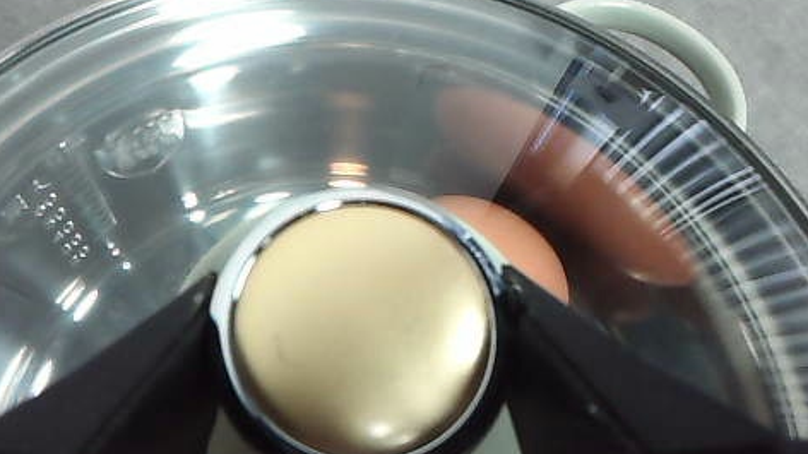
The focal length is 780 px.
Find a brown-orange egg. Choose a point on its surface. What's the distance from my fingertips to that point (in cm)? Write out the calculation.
Where the fingertips would meet: pixel (359, 296), depth: about 13.3 cm
Brown-orange egg: pixel (519, 240), depth: about 23.2 cm
Ahead = object depth - fingertip depth = 23.2 - 13.3 = 9.9 cm
Right of the fingertips: about 4.8 cm
Down from the fingertips: about 0.3 cm
Total distance = sqrt(ahead^2 + right^2 + down^2) = sqrt(9.9^2 + 4.8^2 + 0.3^2) = 11.0 cm
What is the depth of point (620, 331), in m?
0.222
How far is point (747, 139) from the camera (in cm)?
19.7
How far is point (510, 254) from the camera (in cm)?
22.7
